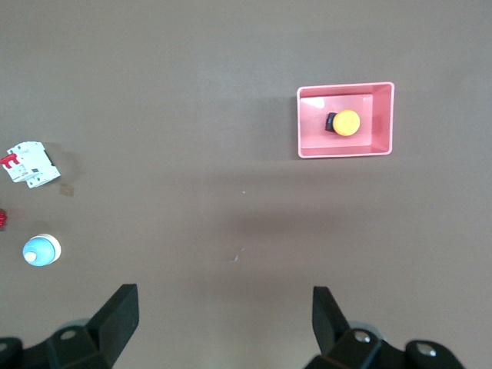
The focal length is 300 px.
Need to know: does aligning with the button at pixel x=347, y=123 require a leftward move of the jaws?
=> no
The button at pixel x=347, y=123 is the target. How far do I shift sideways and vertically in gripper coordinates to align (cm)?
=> To center the button at pixel x=347, y=123 on the tool axis, the gripper moves 16.3 centimetres right and 12.0 centimetres up.
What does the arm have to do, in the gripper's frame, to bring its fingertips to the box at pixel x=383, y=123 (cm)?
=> Using the gripper's own axes, the move from the fingertips to the box at pixel x=383, y=123 is 23.2 centimetres right, 12.3 centimetres up and 32.6 centimetres forward.
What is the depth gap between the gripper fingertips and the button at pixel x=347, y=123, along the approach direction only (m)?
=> To be level with the button at pixel x=347, y=123, the gripper must still advance 0.298 metres.
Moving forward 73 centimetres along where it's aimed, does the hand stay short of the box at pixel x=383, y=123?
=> no
